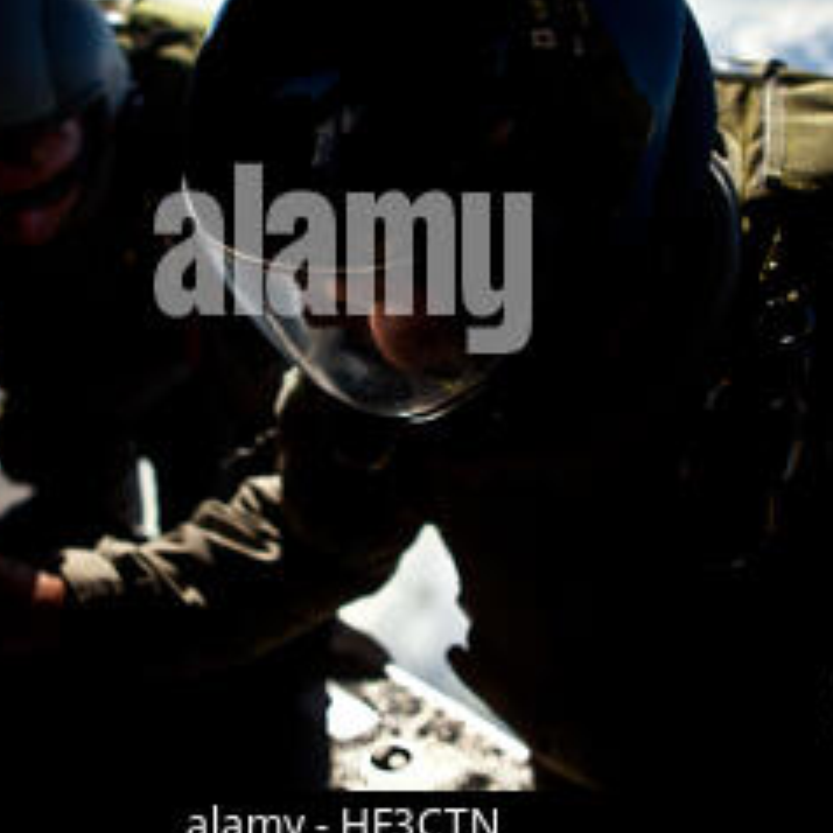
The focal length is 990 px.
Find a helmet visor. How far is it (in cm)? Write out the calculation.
Pixel: (358, 327)
Endpoints: (197, 243), (481, 383)
Span in the image = sqrt((481 - 197)^2 + (383 - 243)^2) = 317 px
Actual span ≈ 16.7 cm
Depth = focal length * actual span / span in the image = 990 * 16.7 / 317 = 52.2 cm
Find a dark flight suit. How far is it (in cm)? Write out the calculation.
Pixel: (50, 330)
Endpoints: (15, 547), (134, 8)
Span in the image = sqrt((134 - 15)^2 + (547 - 8)^2) = 552 px
Actual span ≈ 66.8 cm
Depth = focal length * actual span / span in the image = 990 * 66.8 / 552 = 119.8 cm
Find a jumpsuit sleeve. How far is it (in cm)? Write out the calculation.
Pixel: (243, 568)
Endpoints: (78, 631), (418, 505)
Span in the image = sqrt((418 - 78)^2 + (631 - 505)^2) = 363 px
Actual span ≈ 25.1 cm
Depth = focal length * actual span / span in the image = 990 * 25.1 / 363 = 68.5 cm
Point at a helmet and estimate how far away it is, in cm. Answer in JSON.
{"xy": [453, 99], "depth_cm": 45.6}
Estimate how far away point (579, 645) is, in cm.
58.9
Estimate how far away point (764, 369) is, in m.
0.473
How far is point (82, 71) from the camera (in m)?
1.100
